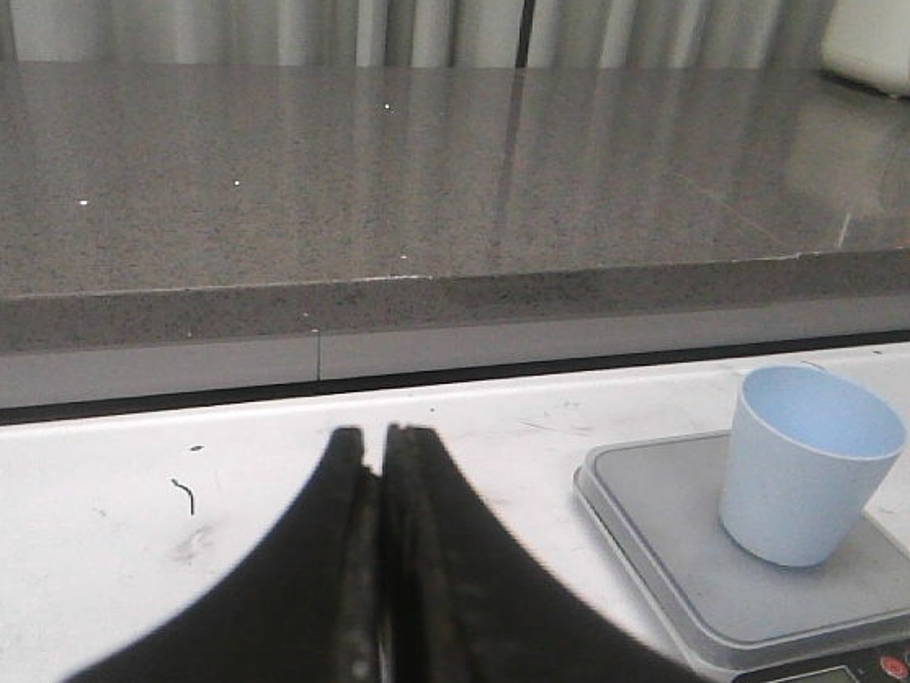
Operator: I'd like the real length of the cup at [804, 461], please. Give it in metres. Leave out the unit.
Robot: 0.10
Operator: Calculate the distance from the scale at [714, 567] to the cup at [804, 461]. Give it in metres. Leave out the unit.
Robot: 0.08
